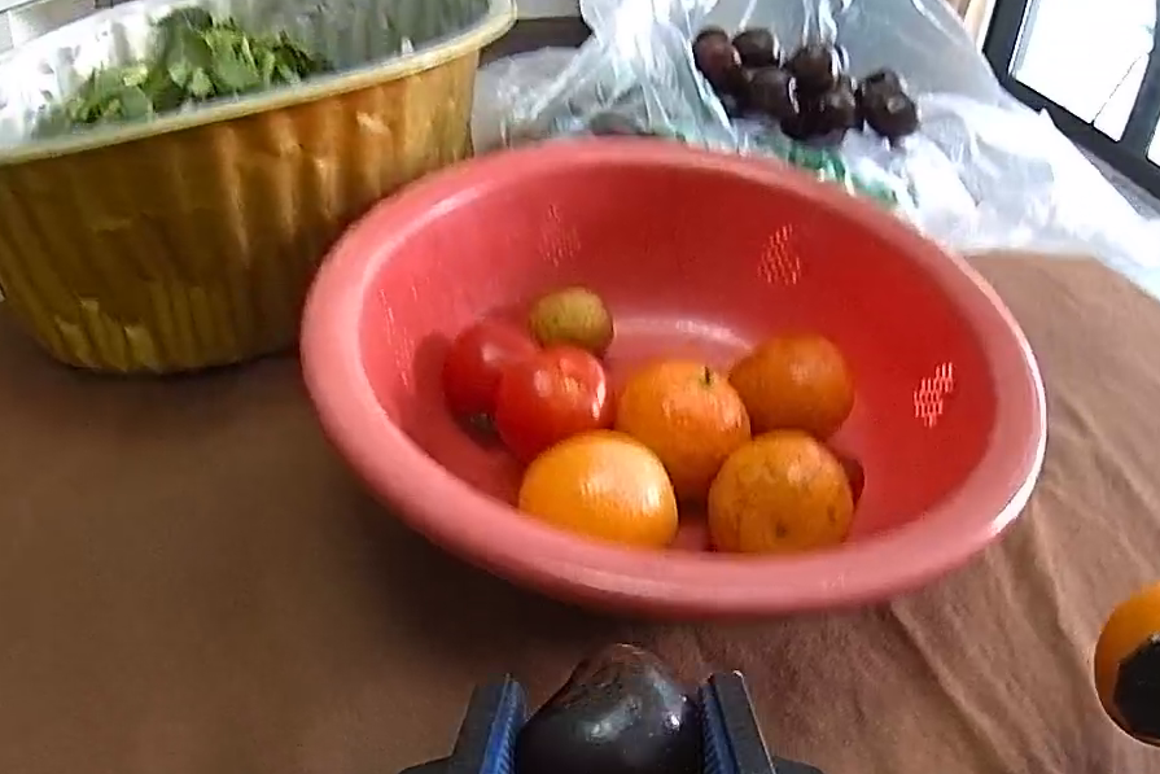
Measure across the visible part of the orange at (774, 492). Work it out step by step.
Real size ≈ 3.6 cm
Edges: (709, 492), (850, 492)
Apparent size = 850 − 709 = 141 px
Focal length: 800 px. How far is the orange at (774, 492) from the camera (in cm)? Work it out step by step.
Distance from the camera = focal length × real size ÷ apparent size = 800 × 3.6 ÷ 141 = 20.4 cm
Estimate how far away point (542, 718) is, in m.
0.112
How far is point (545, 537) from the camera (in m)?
0.146
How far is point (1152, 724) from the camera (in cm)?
11.8
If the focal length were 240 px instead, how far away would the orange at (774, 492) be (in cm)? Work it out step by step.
Distance from the camera = focal length × real size ÷ apparent size = 240 × 3.6 ÷ 141 = 6.1 cm
